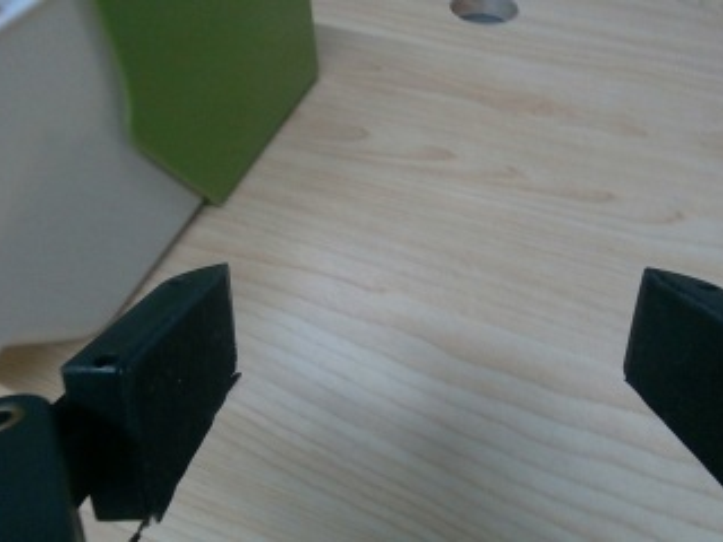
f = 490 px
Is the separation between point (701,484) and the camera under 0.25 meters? yes
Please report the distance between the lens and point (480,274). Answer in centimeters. Roughly 21.7 centimeters from the viewpoint.
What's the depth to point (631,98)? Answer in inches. I'd estimate 11.3 inches.
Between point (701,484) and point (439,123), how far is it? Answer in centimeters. Roughly 20.9 centimeters in a straight line.
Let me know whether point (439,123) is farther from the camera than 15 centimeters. yes
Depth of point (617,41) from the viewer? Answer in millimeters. 324 millimeters from the camera.
